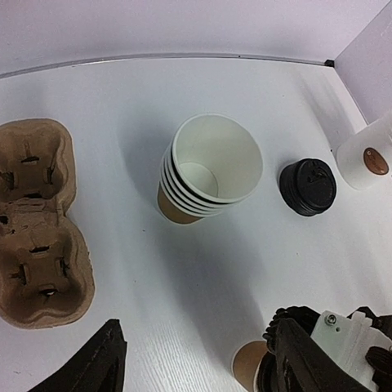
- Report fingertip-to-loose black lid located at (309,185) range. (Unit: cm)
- About 35.6 cm.
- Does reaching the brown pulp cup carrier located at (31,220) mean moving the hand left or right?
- Left.
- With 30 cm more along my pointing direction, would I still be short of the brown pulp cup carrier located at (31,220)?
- No.
